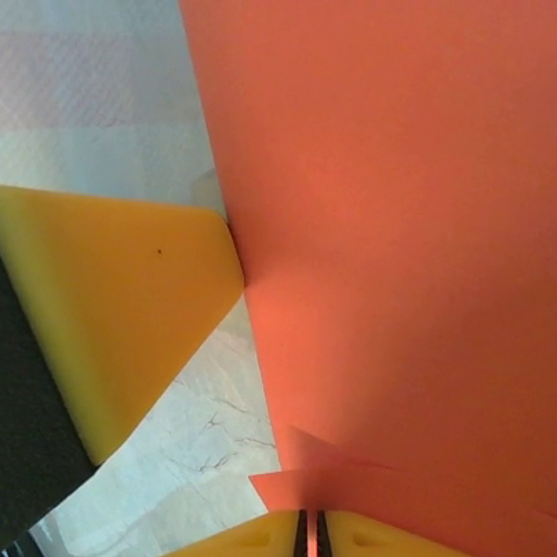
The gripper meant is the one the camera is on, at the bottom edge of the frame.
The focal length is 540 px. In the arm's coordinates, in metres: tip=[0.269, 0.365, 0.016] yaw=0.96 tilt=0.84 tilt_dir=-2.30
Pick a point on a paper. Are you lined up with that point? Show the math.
Paper: pixel (490, 248)
Going straight down, the gripper lands at: (323, 529)
Offset right in the image ≈ 0.026 m
Offset up in the image ≈ 0.054 m
Image right, in the arm's axes = (cos(yaw), sin(yaw)) = (cos(0.96), sin(0.96)) = (0.574, 0.819)
Image up, in the arm's axes = (-sin(yaw), cos(yaw)) = (-0.819, 0.574)
Move = offset right × image right + offset up × image up = 0.026 × (0.574, 0.819) + 0.054 × (-0.819, 0.574) = (-0.029, 0.052) m
Target = tip + move = (0.269, 0.365) + (-0.029, 0.052) = (0.240, 0.417) m
Length of the move = √((-0.029)² + 0.052²) = 0.060 m
Lined up (within 0.02 m)? 0.060 ≥ 0.02, so no
